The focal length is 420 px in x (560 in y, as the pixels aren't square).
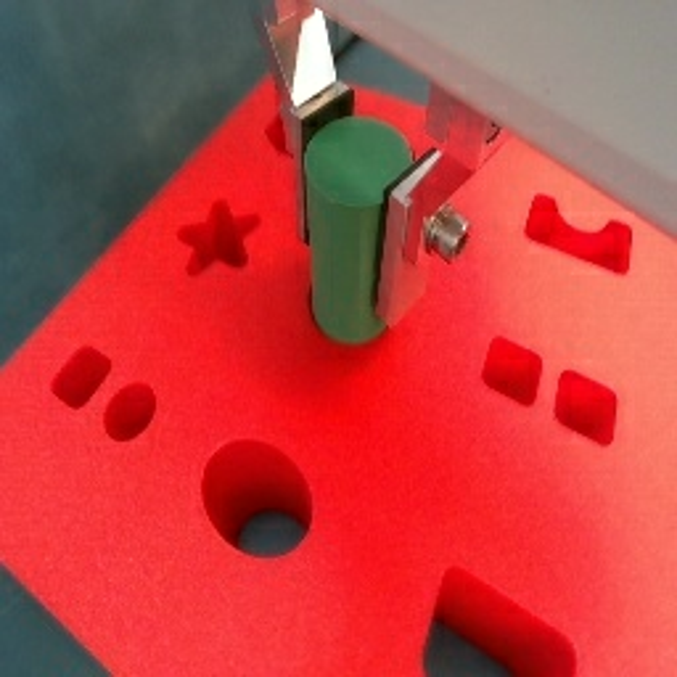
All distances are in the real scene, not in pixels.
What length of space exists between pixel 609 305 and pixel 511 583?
0.311 ft

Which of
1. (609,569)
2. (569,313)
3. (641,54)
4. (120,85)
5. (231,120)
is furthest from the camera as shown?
(120,85)

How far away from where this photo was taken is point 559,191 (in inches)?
7.54

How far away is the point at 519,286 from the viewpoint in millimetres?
165

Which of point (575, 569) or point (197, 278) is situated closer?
point (575, 569)

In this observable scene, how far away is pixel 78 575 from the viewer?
4.76 inches

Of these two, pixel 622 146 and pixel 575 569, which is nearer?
pixel 622 146

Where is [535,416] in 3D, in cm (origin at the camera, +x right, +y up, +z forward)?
(6.9, -1.9, 13.8)

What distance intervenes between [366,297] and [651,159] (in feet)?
0.289

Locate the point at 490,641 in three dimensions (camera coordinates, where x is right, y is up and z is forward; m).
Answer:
(0.054, -0.076, 0.138)

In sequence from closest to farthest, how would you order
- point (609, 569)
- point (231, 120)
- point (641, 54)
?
point (641, 54) → point (609, 569) → point (231, 120)

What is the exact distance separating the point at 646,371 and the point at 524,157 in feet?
0.321

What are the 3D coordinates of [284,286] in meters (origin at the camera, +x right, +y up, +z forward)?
(-0.019, 0.017, 0.170)

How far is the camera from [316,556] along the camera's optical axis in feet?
0.396

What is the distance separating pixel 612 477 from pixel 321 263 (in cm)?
10.4

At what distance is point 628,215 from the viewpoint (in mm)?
182

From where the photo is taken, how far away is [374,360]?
152 millimetres

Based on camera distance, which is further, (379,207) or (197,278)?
(197,278)

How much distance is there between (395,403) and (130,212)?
19.3 centimetres

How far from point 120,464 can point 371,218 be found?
10.1 cm

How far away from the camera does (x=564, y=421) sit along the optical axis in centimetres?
15.6

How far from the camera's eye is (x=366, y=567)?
11.9 cm

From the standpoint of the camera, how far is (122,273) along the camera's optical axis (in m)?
0.178
